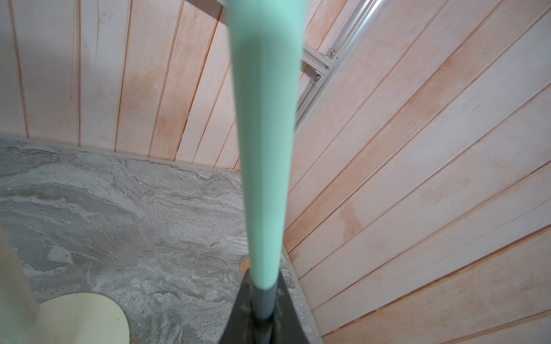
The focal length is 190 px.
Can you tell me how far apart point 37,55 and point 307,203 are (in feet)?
2.017

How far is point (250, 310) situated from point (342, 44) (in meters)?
0.567

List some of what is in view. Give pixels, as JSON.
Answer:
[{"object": "seemingly hooked skimmer", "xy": [265, 149]}]

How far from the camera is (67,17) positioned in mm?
316

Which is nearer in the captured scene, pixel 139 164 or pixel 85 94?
pixel 85 94

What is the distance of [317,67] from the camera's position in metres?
0.481

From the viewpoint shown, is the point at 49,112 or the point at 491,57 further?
the point at 49,112

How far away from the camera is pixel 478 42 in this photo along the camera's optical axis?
0.314 m

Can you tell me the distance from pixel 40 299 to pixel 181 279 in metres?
0.173

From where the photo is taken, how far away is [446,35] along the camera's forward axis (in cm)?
34.8

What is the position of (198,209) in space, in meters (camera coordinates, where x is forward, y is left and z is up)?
(0.472, 0.162, -0.090)

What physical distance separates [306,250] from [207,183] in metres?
0.325

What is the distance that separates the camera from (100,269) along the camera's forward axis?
0.300 m

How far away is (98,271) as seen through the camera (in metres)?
0.298

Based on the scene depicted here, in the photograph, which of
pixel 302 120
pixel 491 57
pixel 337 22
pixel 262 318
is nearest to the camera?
pixel 262 318

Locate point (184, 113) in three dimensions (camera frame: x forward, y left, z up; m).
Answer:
(0.474, 0.196, 0.128)

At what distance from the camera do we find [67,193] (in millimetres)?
352

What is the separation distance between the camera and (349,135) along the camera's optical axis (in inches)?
18.45
